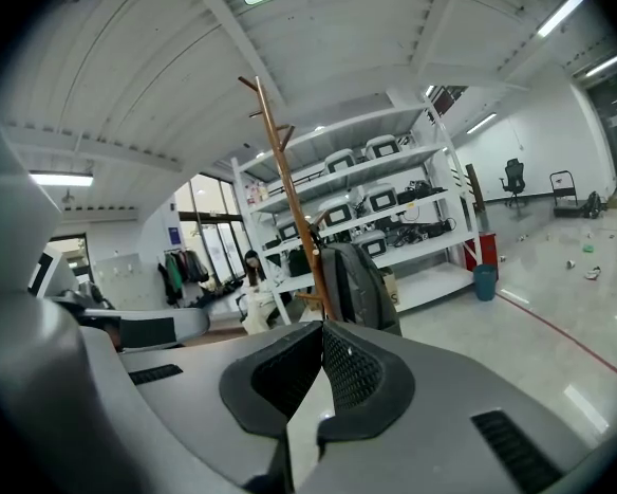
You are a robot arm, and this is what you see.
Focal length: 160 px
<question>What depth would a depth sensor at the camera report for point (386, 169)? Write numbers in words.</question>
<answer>one hundred thirty-seven centimetres</answer>
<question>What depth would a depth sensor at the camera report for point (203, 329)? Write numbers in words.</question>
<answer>twelve centimetres</answer>
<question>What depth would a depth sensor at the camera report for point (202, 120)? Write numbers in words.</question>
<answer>one hundred forty-nine centimetres</answer>
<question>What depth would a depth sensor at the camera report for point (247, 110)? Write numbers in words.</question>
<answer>one hundred sixty-three centimetres</answer>
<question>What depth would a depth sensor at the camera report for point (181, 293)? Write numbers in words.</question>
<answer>three hundred four centimetres</answer>
